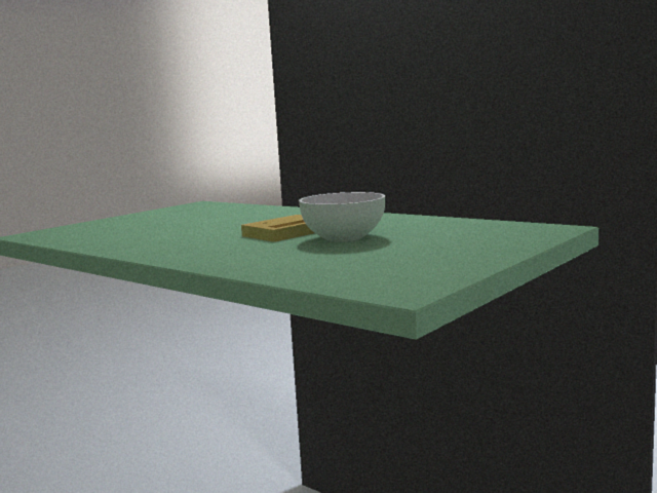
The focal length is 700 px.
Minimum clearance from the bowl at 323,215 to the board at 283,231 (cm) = 2.3
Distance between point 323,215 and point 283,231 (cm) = 11.0
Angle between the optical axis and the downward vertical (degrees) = 79
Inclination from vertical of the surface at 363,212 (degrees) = 8
